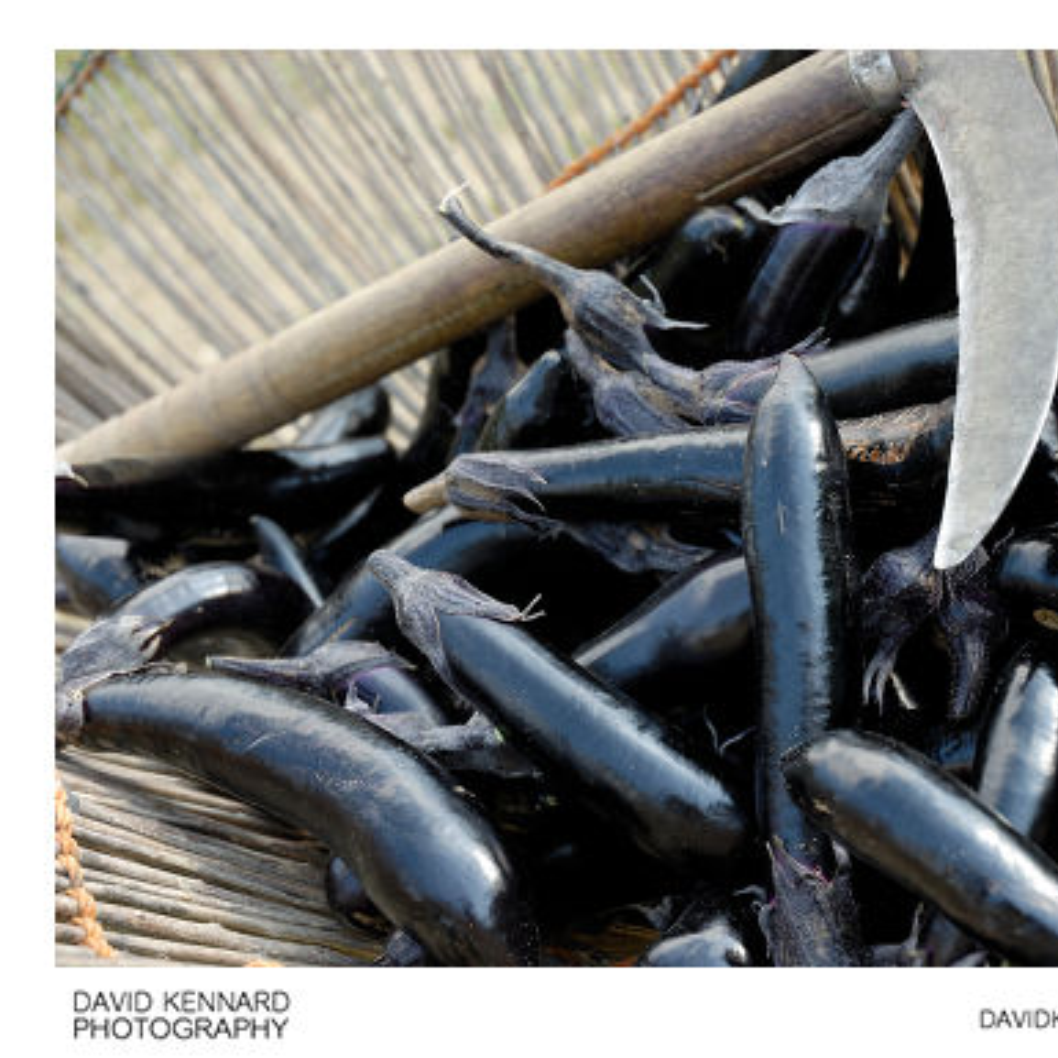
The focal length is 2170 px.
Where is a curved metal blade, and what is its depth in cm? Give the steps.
Location: (998, 273)
Endpoints: (987, 531), (993, 53)
Span in pixels = √((993 - 987)² + (531 - 53)²) = 478 px
Actual span ≈ 16.2 cm
Depth = focal length · actual span / span in pixels = 2170 · 16.2 / 478 = 73.5 cm
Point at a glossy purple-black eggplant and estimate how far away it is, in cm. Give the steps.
Location: (798, 649)
Endpoints: (792, 358), (809, 963)
Span in pixels = √((809 - 792)² + (963 - 358)²) = 605 px
Actual span ≈ 18.9 cm
Depth = focal length · actual span / span in pixels = 2170 · 18.9 / 605 = 67.8 cm
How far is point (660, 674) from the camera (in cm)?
72.0
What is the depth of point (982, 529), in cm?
68.7
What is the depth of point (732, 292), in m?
0.88
